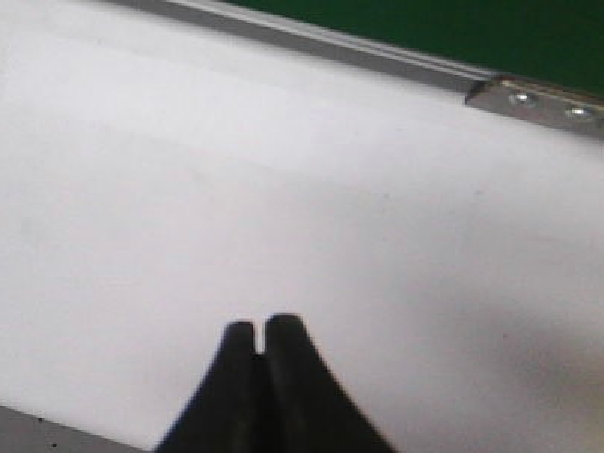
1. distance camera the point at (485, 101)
247mm
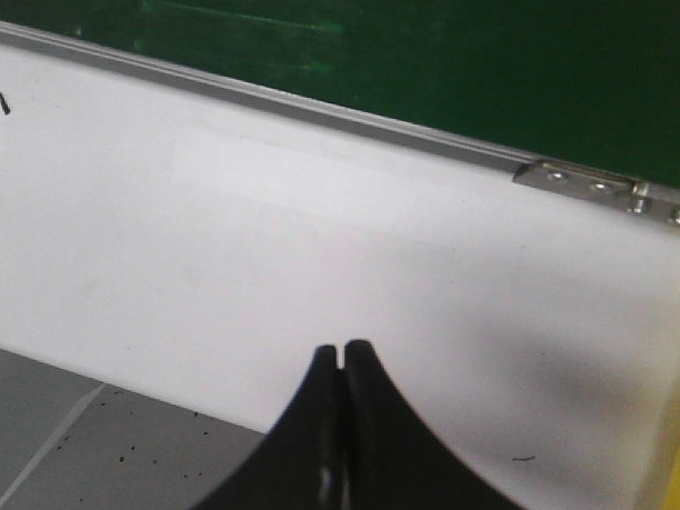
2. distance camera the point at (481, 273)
270mm
